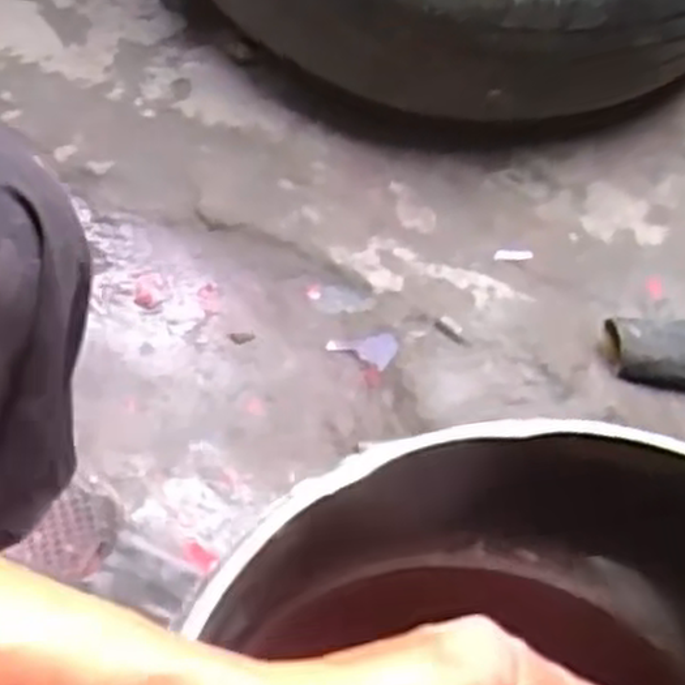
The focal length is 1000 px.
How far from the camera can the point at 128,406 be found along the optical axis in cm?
78.1

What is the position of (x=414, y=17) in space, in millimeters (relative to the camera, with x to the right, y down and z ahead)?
(56, -260, 802)

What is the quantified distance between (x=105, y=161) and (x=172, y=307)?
6.20 inches

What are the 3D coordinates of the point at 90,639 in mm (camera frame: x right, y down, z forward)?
(-74, 88, 290)

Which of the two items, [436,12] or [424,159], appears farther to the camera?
[424,159]

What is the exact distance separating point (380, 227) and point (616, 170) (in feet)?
0.73

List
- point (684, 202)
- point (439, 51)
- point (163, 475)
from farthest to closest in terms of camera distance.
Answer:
point (684, 202)
point (439, 51)
point (163, 475)

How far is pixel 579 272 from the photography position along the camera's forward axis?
863 millimetres

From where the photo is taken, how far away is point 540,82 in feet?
2.83

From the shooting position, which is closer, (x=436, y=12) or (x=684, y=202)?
(x=436, y=12)

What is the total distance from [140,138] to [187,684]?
67.1 centimetres

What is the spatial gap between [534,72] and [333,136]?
178 mm

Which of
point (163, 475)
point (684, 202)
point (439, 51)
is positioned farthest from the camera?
point (684, 202)

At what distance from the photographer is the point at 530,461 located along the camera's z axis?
0.40 metres

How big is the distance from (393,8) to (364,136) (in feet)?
0.44

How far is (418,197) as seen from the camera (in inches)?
34.70

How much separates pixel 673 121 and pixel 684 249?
0.477 ft

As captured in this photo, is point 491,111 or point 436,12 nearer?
point 436,12

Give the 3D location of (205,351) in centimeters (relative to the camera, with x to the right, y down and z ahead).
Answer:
(-11.3, 0.7, 80.9)

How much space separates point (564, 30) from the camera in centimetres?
80.3

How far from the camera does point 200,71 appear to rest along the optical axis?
0.92 meters

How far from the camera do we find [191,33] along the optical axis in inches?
36.76

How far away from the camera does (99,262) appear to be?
824mm
